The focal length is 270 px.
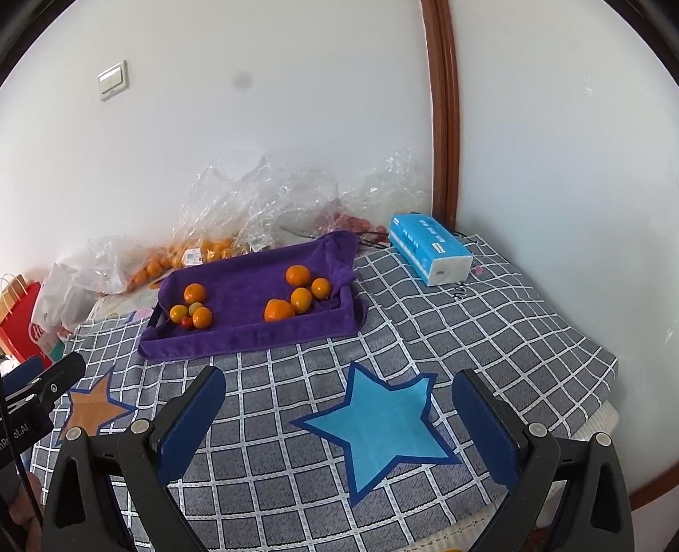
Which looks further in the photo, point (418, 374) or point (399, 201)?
point (399, 201)

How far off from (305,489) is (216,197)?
556 millimetres

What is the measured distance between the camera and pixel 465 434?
0.223m

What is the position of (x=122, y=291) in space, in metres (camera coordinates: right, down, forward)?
(-0.489, 0.027, 0.475)

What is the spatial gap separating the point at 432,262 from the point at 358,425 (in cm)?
25.5

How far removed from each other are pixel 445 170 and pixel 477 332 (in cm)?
48.0

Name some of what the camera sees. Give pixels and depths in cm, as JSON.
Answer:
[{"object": "red cherry tomato", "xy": [186, 322], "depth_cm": 37.6}, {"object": "purple towel", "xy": [244, 336], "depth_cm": 34.2}, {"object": "blue tissue pack", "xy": [430, 250], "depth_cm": 40.8}]

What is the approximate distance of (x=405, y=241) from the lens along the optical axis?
470 millimetres

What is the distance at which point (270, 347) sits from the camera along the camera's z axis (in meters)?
0.353

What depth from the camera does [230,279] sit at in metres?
0.496

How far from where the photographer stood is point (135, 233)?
0.568 m

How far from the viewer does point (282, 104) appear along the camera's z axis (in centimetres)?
51.6

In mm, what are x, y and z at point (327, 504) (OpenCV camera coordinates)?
(-11, 207, 185)

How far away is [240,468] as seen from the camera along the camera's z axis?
0.211 m

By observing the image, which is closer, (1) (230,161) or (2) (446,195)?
(1) (230,161)

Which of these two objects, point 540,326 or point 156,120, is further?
point 156,120

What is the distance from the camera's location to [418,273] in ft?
1.452

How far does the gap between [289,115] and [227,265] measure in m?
0.357
